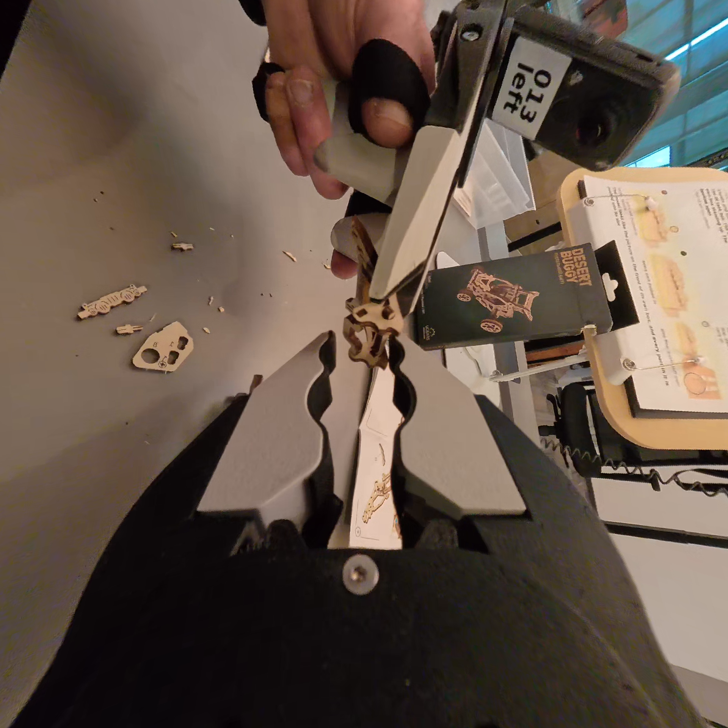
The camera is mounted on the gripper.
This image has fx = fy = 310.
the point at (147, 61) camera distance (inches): 7.6
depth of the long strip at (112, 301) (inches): 6.0
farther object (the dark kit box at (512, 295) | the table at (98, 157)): dark kit box
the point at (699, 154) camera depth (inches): 150.0
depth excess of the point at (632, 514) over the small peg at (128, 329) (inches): 125.7
